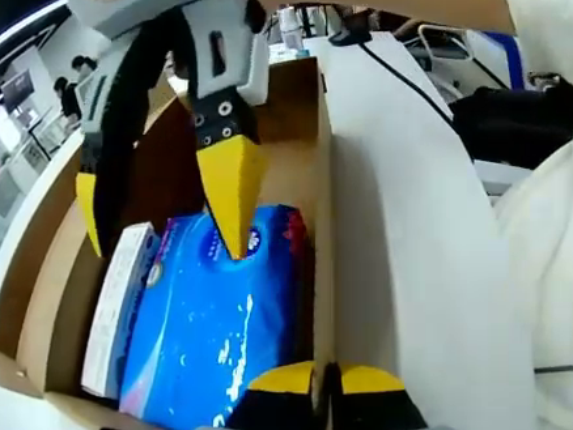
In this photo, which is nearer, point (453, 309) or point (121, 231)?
point (453, 309)

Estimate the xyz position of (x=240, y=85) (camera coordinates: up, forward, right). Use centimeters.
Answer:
(5.2, 10.1, -2.0)

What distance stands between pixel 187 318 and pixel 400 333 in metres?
0.128

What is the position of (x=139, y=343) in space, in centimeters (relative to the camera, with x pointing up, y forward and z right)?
(-6.9, 12.7, -8.6)

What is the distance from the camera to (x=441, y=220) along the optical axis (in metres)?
0.196

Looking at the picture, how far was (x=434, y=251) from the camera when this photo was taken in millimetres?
181

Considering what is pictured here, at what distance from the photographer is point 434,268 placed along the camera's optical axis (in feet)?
0.567

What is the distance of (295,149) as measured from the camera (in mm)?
285

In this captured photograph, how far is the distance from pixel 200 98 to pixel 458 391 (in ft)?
0.678

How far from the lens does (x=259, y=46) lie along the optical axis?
0.102 meters

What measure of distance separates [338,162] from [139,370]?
0.786 ft

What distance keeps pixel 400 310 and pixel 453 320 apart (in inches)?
1.47

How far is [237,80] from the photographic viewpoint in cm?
10.0

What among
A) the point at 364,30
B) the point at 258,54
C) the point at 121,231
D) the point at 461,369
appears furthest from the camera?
the point at 364,30

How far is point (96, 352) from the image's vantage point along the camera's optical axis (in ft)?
0.396

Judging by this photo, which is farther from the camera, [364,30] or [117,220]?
[364,30]

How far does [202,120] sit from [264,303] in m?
0.086

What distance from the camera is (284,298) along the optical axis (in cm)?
13.0

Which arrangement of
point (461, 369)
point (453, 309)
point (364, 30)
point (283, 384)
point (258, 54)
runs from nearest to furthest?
point (283, 384), point (258, 54), point (461, 369), point (453, 309), point (364, 30)

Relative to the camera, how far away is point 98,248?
0.425 ft

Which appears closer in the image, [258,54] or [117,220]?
[258,54]

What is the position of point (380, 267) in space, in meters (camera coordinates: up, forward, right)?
(-0.037, 0.186, 0.067)

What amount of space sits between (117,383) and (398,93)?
42.6 cm
